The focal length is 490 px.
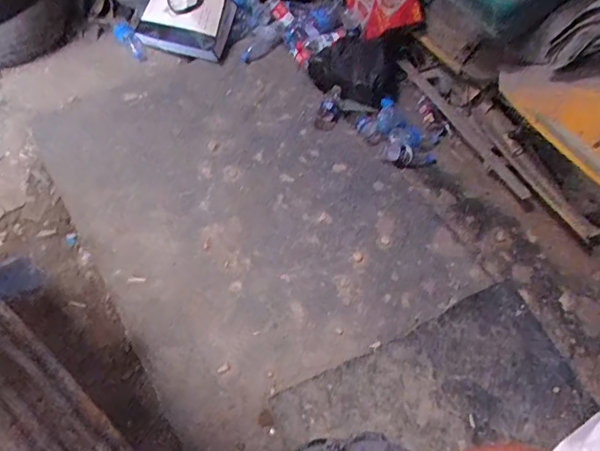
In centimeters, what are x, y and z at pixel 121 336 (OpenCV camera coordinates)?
(-47.1, 29.4, 129.6)

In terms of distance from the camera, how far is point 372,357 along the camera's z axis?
1.35 m

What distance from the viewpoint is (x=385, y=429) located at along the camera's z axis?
4.225 ft

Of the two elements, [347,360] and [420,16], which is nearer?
[420,16]

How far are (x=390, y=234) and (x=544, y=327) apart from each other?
0.49 meters

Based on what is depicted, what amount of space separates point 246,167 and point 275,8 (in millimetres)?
464

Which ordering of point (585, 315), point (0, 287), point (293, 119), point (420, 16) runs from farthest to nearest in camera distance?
point (293, 119), point (585, 315), point (420, 16), point (0, 287)

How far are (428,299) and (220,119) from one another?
85.5 cm

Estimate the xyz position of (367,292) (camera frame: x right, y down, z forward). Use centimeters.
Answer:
(19.8, 19.5, 144.0)

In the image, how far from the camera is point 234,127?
1589mm

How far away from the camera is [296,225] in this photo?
151.0 cm

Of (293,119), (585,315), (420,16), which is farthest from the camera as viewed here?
(293,119)

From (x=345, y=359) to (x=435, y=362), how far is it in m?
0.24

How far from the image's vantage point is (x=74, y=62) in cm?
147.0

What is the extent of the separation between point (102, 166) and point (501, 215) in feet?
4.01

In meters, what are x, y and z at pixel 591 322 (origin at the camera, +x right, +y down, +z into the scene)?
(0.779, 0.260, 1.309)

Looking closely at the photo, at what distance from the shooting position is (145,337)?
4.515ft

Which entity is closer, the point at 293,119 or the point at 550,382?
the point at 550,382

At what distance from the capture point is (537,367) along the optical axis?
49.42 inches

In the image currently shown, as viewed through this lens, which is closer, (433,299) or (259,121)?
(433,299)

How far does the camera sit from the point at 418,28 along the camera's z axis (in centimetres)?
124.7

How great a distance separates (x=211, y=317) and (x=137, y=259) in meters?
0.27

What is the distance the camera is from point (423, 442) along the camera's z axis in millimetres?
1230
